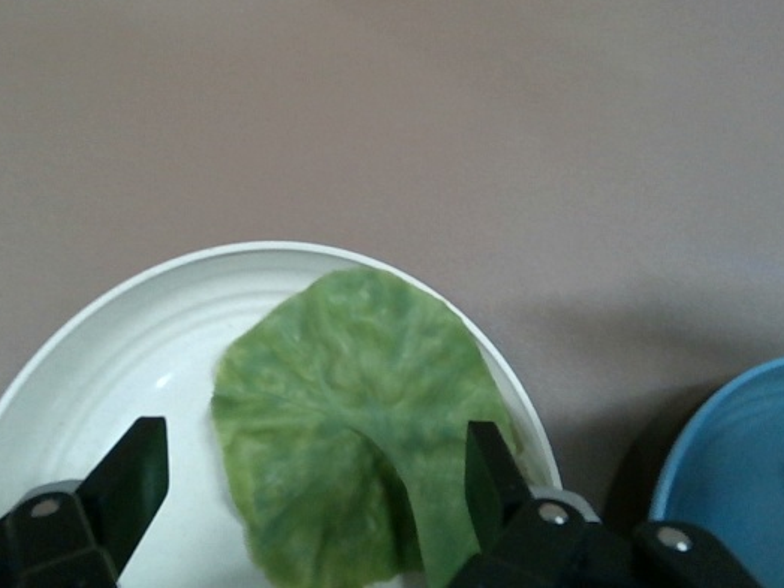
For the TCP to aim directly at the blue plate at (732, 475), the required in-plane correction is 16.1 cm right and 3.9 cm down.
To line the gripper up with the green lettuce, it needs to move 0.8 cm right.
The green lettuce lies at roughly 21.3 cm from the camera.
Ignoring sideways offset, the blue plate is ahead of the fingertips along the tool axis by 6.2 cm.
